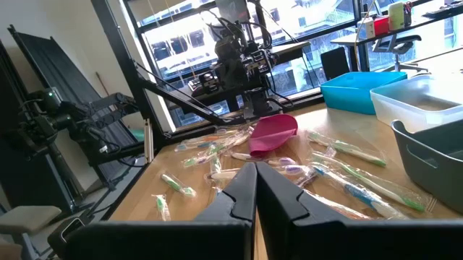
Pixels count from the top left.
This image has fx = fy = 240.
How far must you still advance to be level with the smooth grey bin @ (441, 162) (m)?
Approx. 0.123m.
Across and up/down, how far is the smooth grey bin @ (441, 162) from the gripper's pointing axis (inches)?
To center the smooth grey bin @ (441, 162) on the tool axis, the gripper moves 8.1in right and 2.5in down.
